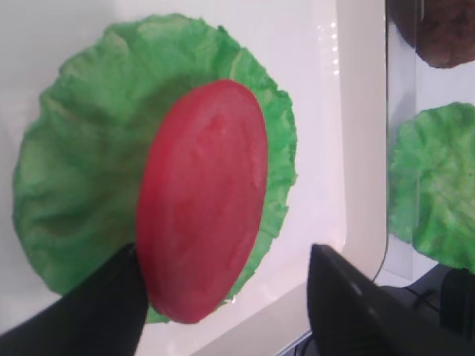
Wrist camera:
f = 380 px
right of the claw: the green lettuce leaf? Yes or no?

No

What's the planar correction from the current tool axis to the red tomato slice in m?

Left 0.008 meters / up 0.019 meters

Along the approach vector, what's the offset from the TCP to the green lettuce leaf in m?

0.015 meters

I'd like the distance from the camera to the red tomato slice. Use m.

0.115 meters

